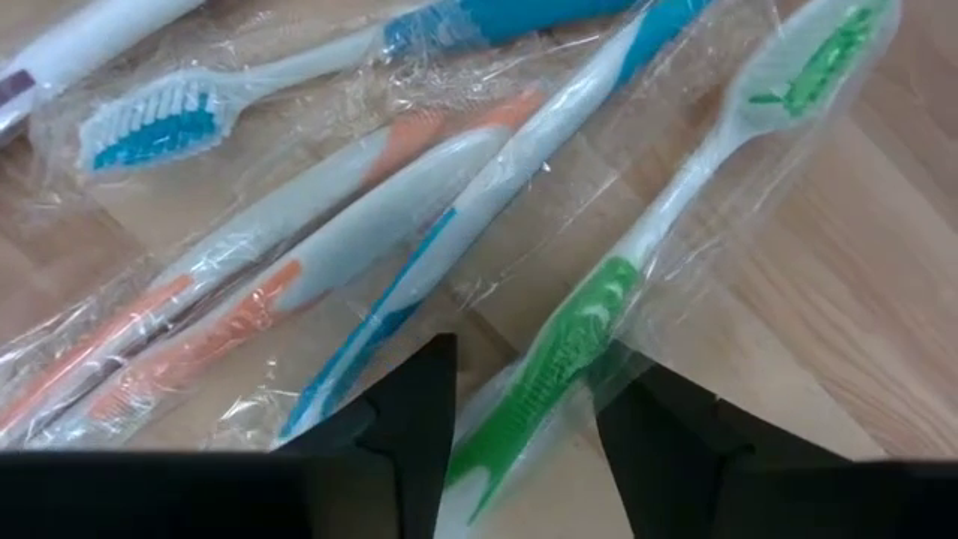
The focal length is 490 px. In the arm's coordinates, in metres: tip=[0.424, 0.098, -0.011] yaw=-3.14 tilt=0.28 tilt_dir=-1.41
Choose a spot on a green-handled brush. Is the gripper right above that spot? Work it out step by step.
Green-handled brush: pixel (577, 337)
Where the gripper would land: (526, 354)
Offset right in the image ≈ 0.008 m
Offset up in the image ≈ 0.009 m
Image right, in the arm's axes = (cos(yaw), sin(yaw)) = (cos(-3.14), sin(-3.14)) = (-1.000, -0.002)
Image up, in the arm's axes = (-sin(yaw), cos(yaw)) = (0.002, -1.000)
Move = offset right × image right + offset up × image up = 0.008 × (-1.000, -0.002) + 0.009 × (0.002, -1.000) = (-0.008, -0.009) m
Goal = tip + move = (0.424, 0.098) + (-0.008, -0.009) = (0.416, 0.089) m
Distance to move = √((-0.008)² + (-0.009)²) = 0.012 m
Lined up (within 0.02 m)? 0.012 < 0.02, so yes
